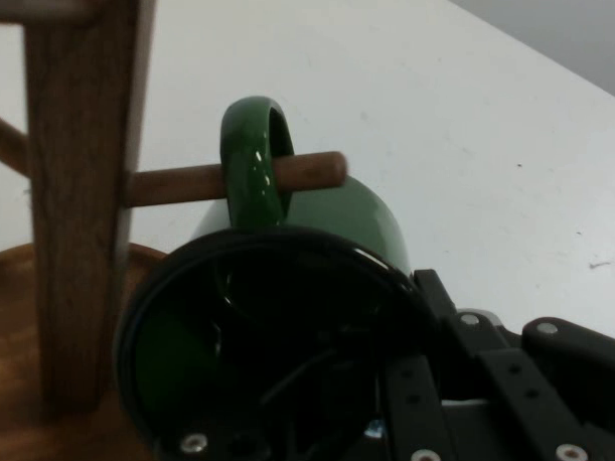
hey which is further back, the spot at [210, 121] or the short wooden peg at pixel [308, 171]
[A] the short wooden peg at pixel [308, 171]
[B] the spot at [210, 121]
[B]

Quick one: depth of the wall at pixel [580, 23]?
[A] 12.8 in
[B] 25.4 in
[B]

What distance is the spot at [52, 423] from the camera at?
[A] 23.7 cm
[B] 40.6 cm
[A]

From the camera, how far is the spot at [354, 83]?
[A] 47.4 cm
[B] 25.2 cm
[A]

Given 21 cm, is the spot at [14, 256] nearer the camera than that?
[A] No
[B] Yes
[A]

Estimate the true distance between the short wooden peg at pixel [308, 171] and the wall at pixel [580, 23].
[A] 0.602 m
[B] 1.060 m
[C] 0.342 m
[A]

